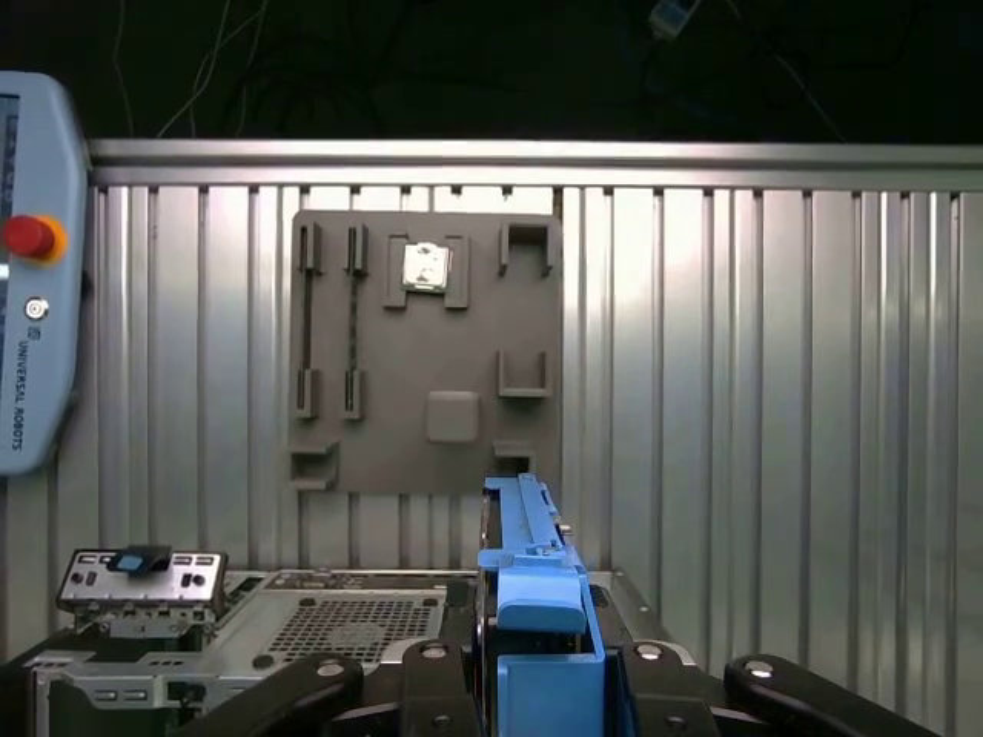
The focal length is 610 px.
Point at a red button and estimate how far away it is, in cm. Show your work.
Pixel: (28, 237)
Endpoints: (29, 215), (29, 257)
Apparent size = 257 - 215 = 42 px
Actual size ≈ 2.9 cm
Distance from the camera = focal length · actual size / apparent size = 610 · 2.9 / 42 = 42.1 cm
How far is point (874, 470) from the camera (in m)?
0.482
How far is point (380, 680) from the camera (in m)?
0.106
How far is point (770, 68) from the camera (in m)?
1.311
